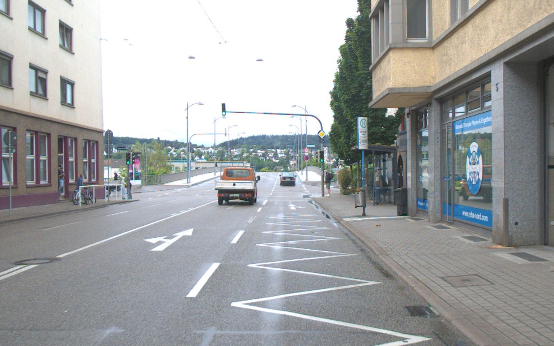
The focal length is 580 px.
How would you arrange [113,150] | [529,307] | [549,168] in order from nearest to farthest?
1. [529,307]
2. [549,168]
3. [113,150]

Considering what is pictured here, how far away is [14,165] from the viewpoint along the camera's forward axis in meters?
28.1

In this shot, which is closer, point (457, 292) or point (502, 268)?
point (457, 292)

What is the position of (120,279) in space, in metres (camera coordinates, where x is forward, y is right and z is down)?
(8.75, -2.32, 1.51)

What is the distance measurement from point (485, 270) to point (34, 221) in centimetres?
1797

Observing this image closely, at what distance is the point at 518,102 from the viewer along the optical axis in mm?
11125

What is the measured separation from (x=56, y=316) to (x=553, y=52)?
910 centimetres

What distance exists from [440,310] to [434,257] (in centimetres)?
377

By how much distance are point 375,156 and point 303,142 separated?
37.0 meters

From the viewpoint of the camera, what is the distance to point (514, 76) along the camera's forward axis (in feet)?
36.4

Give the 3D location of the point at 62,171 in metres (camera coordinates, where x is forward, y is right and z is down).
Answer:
(34.14, -12.35, -0.11)

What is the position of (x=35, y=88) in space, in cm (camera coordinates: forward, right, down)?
(3069, -1248, -418)

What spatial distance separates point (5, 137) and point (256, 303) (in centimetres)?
2482

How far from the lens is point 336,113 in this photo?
38142mm

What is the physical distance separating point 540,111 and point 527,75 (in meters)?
0.70

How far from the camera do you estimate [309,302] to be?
23.6ft

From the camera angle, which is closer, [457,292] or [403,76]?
[457,292]

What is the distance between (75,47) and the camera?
35.9 metres

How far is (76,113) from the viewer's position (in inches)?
1412

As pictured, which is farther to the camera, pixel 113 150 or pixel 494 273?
pixel 113 150

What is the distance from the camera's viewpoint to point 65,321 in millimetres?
6256

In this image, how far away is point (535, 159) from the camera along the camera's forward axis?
11.1 metres

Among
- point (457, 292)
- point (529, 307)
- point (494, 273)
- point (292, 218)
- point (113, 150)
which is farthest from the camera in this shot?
point (113, 150)
